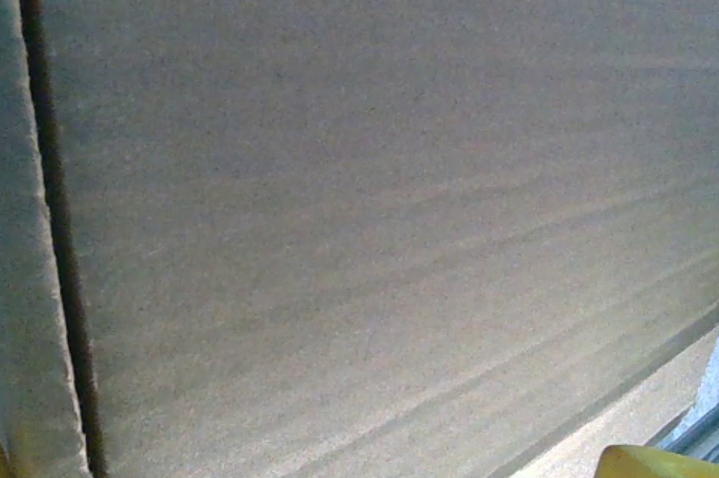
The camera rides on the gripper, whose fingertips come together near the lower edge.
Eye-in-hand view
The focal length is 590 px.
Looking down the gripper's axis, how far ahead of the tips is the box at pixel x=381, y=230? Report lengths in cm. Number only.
7.3
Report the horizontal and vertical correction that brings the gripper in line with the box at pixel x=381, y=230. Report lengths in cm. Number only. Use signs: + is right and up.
(2.1, 1.0)
